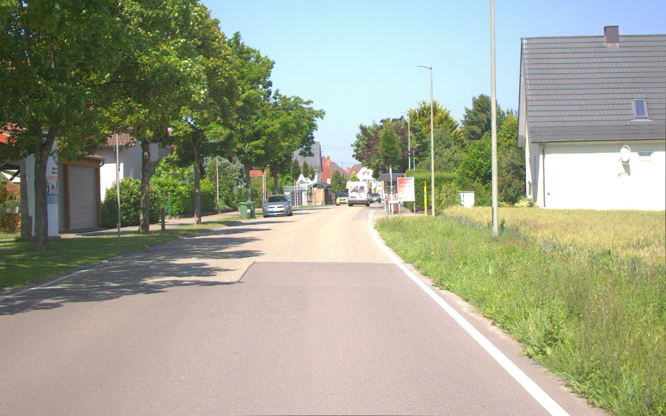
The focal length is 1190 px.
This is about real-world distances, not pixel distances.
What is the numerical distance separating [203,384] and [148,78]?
22124 millimetres

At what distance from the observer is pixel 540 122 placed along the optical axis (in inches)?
2492

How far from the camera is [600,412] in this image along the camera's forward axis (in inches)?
320

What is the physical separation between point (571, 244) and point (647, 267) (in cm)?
643

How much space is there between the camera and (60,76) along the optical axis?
93.7 feet

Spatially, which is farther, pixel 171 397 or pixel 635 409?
pixel 171 397

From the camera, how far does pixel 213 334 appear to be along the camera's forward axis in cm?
1234

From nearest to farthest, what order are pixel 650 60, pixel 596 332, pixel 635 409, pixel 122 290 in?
1. pixel 635 409
2. pixel 596 332
3. pixel 122 290
4. pixel 650 60

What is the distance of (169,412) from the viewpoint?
26.7ft

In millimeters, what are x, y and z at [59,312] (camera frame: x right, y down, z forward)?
(-3430, 1363, 15018)

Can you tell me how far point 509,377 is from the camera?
31.4ft

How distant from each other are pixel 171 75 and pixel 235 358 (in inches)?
810

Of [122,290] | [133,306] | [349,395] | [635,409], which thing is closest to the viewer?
[635,409]

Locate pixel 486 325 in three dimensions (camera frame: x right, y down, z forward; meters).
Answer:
(1.74, 1.35, 13.23)

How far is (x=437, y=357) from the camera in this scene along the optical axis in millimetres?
10663

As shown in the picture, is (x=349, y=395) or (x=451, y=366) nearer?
(x=349, y=395)

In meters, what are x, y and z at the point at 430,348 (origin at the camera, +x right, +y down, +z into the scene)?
(0.95, 1.38, 11.37)

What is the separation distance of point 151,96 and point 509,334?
21.3 metres

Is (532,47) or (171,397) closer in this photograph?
(171,397)

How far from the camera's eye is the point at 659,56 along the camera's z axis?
65110 mm

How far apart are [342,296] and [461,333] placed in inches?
168

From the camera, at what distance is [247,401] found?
8604mm

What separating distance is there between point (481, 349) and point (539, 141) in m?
58.1
